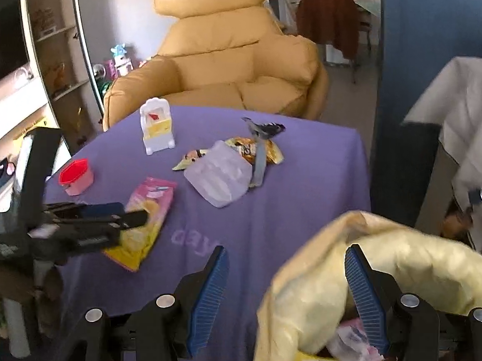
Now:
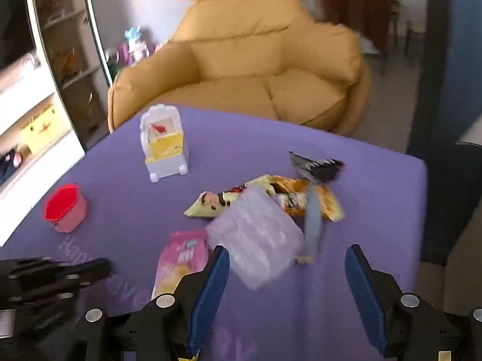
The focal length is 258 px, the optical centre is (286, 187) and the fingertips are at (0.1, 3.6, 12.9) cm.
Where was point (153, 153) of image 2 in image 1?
[149, 132]
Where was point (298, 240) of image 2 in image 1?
[250, 174]
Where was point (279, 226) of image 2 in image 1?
[237, 165]
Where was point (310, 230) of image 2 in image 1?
[258, 167]
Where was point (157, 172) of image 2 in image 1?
[151, 147]
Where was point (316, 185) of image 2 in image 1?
[263, 139]
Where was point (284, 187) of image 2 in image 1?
[242, 143]
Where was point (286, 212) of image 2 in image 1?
[242, 157]
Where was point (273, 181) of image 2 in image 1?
[235, 141]
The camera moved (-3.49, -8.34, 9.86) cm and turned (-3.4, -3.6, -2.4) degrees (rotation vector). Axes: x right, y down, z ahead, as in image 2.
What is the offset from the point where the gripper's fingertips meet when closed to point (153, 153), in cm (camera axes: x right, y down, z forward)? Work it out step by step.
Same point in image 1: (149, 132)
Lens distortion: too large to triangulate
Estimated depth ≈ 31.1 cm
Right of the camera ≈ -17.8 cm
Down from the camera ≈ -4.5 cm
Offset = (right, down, depth) - fingertips = (-17.8, -4.5, 31.1) - (0.1, 3.6, 12.9) = (-17.9, -8.1, 18.2) cm
Would the fingertips close on that exact spot? no
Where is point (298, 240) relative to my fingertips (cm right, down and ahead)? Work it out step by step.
Same point in image 1: (250, 174)
Lens distortion: small
Without the rotation = (250, 174) rotated by (3.4, 3.6, 2.4) degrees = (267, 158)
Parallax in y = 158 - 240 = -82 px
Pixels from centre = 158 - 187 = -29 px
Depth = (focal length * move down - pixels from centre * move ahead) / parallax = (258 * (-8.34) - (-29) * 9.86) / (-82) = (-2151.72 - (-285.94)) / (-82) = -1865.78 / (-82) = 22.8 cm
Right of the camera = (x - centre x) * depth / focal length = (298 - 286) * 22.8 / 258 = 1.1 cm
Down from the camera = (y - centre y) * depth / focal length = (240 - 187) * 22.8 / 258 = 4.7 cm
Offset = (right, down, depth) - fingertips = (1.1, 4.7, 22.8) - (0.1, 3.6, 12.9) = (1.0, 1.1, 9.9) cm
Would the fingertips close on that exact spot? no
